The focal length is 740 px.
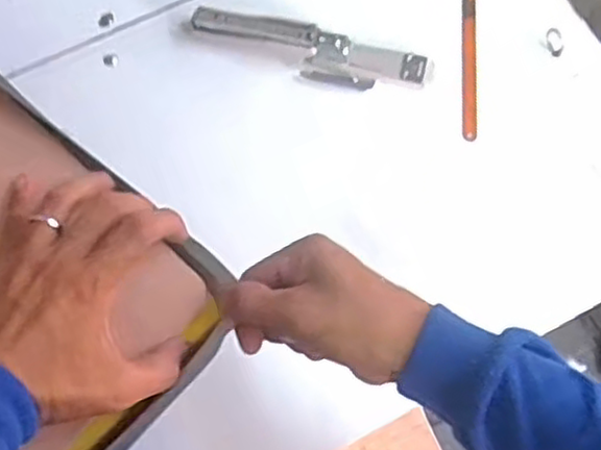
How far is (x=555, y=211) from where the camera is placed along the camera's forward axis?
24.60 inches

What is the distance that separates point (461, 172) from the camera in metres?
0.630

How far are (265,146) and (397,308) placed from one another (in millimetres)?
252

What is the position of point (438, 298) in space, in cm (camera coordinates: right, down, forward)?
(11.4, 6.0, 61.4)

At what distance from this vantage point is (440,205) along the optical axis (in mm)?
630

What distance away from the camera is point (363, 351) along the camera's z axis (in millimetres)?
431

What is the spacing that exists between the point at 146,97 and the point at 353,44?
18.6 centimetres

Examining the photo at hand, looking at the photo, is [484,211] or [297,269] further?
[484,211]

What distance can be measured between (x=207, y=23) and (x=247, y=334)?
0.300 m

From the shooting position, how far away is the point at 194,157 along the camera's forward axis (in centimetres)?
62.8

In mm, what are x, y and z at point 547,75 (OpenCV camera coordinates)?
(218, -132, 648)

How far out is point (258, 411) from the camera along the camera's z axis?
22.94 inches

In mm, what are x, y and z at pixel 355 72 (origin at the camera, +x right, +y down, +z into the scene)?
(48, -133, 638)

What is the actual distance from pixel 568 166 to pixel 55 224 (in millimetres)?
425

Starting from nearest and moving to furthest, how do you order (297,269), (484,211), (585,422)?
1. (585,422)
2. (297,269)
3. (484,211)

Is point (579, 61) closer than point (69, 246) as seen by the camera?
No

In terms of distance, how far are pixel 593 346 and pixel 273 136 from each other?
1024 millimetres

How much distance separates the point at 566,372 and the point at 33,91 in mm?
468

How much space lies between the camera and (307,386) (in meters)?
0.589

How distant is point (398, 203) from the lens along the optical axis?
0.632m

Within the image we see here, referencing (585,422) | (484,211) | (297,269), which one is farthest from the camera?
(484,211)

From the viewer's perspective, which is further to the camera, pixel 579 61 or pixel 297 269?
pixel 579 61

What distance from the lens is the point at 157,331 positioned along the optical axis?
450 mm
